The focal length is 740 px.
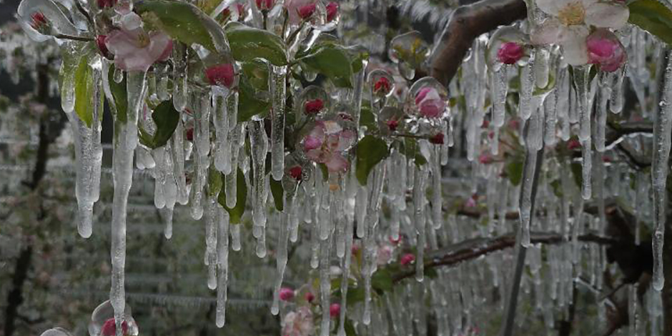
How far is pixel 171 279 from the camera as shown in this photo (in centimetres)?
306

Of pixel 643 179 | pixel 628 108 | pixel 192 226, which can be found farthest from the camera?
pixel 192 226

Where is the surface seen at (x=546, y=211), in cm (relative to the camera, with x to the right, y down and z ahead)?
(41, 9, 144)

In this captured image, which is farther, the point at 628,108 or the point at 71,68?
the point at 628,108

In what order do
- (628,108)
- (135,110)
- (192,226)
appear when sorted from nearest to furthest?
1. (135,110)
2. (628,108)
3. (192,226)

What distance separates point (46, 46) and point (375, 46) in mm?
1075

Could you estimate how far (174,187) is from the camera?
0.52 m

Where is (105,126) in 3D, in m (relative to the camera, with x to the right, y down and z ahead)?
(-0.62, -0.11, 1.95)

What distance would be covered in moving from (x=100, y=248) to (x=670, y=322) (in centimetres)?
255

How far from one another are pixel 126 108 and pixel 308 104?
16cm

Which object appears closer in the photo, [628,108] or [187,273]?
[628,108]

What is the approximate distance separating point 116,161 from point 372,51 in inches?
77.2

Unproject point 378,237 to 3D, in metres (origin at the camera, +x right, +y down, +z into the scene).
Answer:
(0.08, 0.13, 1.38)

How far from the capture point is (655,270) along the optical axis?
0.56 meters

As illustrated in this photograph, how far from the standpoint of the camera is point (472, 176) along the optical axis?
1.23 meters

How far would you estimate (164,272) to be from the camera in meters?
3.08

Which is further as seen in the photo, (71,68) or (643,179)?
(643,179)

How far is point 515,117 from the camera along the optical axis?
4.26 feet

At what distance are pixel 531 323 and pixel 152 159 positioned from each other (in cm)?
267

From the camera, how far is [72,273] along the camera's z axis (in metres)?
2.86

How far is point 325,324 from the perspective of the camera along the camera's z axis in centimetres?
68

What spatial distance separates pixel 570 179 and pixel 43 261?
214 cm

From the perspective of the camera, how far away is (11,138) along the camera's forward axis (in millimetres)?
2724
